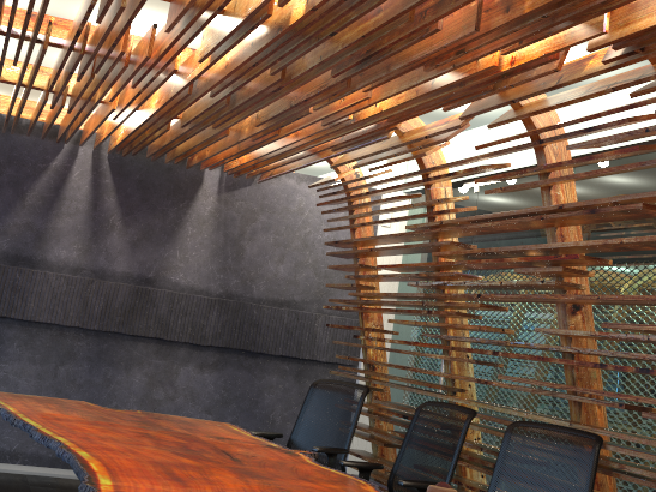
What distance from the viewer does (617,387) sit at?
719cm

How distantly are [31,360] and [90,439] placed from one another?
14.2 feet

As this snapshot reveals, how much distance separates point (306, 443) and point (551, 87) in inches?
139

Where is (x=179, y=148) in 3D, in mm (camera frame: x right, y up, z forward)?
(-1362, 897, 9716)

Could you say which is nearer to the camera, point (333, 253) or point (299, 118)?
point (299, 118)

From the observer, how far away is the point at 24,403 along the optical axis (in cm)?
732

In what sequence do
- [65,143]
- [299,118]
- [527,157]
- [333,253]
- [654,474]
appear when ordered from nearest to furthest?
1. [654,474]
2. [299,118]
3. [527,157]
4. [333,253]
5. [65,143]

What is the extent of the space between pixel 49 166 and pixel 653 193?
21.6 feet

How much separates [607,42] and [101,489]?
2.78 metres

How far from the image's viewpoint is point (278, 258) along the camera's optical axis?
10.7 m

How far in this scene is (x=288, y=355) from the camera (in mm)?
10700

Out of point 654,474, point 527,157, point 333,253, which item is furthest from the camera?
point 333,253

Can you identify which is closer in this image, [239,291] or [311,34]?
[311,34]

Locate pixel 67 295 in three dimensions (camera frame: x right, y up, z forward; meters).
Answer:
(-2.38, -0.43, 10.04)

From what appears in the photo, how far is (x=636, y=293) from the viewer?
711cm

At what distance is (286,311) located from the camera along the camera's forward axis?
10.7m

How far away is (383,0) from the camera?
4.41 metres

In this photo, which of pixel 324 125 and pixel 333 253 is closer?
pixel 324 125

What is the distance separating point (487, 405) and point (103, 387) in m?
4.54

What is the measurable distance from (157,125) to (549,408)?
3.68 metres

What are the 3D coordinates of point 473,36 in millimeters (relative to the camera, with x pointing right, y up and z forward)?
(673, 963, 4788)

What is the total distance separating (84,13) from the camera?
5.39m

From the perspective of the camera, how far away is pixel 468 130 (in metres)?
9.78
